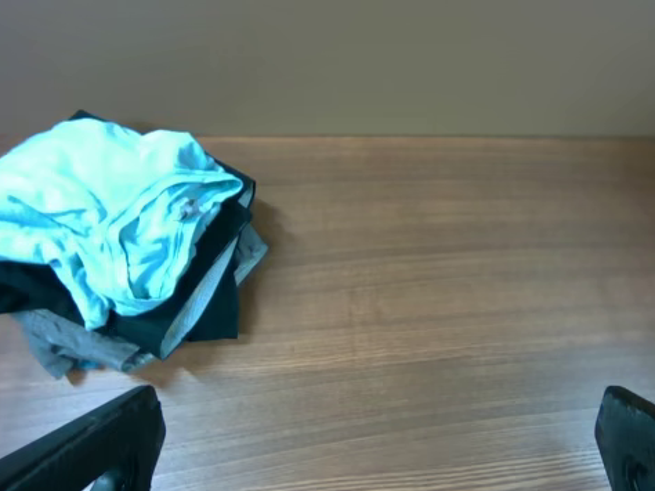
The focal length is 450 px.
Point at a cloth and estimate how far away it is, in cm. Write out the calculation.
Pixel: (116, 213)
Edges: (7, 154), (183, 271)
Apparent size = √((183 - 7)² + (271 - 154)²) = 211 px
True size ≈ 20.2 cm
Depth = focal length × true size / apparent size = 450 × 20.2 / 211 = 43.1 cm
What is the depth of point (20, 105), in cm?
60.0
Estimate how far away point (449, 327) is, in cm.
58.6
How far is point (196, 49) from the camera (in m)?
0.559
